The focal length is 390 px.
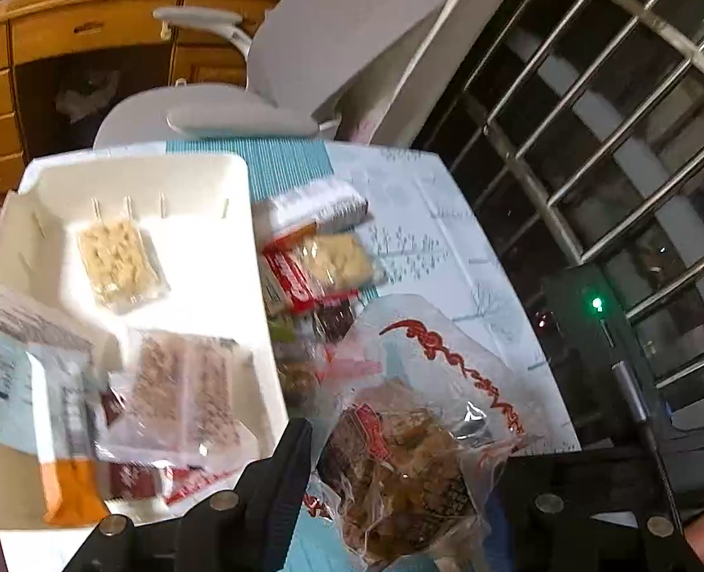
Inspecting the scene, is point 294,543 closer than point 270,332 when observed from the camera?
Yes

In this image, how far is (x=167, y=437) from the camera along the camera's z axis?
0.672 feet

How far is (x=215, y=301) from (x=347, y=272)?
0.444 ft

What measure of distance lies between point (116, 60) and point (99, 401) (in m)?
1.035

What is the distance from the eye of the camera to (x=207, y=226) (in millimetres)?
400

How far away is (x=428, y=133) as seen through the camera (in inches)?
34.01

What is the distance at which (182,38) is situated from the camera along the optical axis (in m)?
0.799

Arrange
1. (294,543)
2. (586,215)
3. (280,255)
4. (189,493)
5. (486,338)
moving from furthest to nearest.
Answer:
1. (586,215)
2. (486,338)
3. (280,255)
4. (294,543)
5. (189,493)

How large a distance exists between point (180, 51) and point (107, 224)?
0.794 metres

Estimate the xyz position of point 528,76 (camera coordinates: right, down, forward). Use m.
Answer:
(0.312, -0.400, 0.592)

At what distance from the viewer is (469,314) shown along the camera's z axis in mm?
465

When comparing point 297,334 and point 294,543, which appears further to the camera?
point 297,334

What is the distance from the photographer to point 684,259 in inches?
15.19

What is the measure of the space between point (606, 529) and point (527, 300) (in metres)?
0.641

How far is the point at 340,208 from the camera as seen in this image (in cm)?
43.1

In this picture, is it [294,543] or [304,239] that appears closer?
[294,543]

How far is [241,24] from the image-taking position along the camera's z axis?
0.810m

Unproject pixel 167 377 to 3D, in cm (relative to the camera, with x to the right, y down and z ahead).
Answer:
(-12.0, 5.6, 22.7)

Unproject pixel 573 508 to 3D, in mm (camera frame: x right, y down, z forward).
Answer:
(48, 47, 64)

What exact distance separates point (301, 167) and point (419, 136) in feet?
1.622

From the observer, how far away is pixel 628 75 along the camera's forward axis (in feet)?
1.368

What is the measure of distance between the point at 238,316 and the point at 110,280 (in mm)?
127

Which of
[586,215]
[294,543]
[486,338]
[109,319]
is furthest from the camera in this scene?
[586,215]
